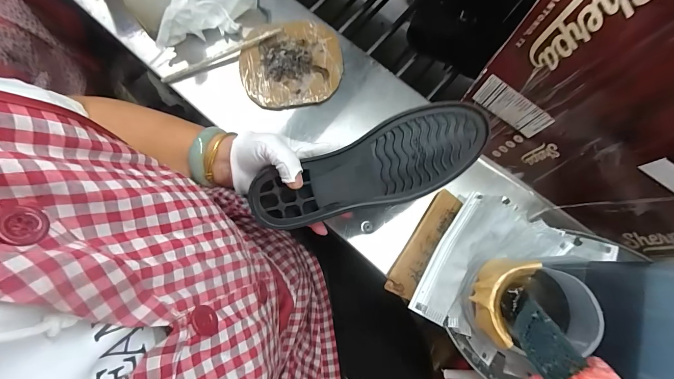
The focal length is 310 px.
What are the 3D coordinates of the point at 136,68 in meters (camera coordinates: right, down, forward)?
(-0.606, -0.367, 0.948)

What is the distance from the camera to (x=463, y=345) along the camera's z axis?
0.351m

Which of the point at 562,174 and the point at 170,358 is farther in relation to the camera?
the point at 562,174

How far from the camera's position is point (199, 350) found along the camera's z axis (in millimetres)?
238

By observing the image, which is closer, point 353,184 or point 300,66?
point 353,184

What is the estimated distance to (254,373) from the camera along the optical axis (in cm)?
26.7

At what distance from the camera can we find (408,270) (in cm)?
40.5

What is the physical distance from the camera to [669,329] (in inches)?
9.19

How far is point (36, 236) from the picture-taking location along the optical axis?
0.184 m

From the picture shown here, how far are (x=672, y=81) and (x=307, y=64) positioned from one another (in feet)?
1.287

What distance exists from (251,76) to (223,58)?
0.187ft

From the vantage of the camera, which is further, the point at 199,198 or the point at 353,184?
the point at 353,184

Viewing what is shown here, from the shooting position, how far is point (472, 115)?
0.314m

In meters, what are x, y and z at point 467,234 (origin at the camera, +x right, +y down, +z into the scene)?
(0.153, 0.053, 0.370)

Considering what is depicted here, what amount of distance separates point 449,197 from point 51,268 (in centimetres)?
40.1

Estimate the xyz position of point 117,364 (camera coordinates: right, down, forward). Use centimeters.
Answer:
(-14.4, 11.5, 20.6)

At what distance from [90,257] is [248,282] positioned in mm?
136

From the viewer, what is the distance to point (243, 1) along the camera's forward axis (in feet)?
1.552

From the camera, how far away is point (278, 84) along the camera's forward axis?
1.540 ft

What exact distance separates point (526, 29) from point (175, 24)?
0.463 metres

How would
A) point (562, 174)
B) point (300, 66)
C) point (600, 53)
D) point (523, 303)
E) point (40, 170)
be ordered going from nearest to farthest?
point (40, 170), point (600, 53), point (523, 303), point (562, 174), point (300, 66)

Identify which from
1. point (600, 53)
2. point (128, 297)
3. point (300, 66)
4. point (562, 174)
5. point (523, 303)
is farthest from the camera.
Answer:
point (300, 66)

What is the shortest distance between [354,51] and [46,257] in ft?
1.525
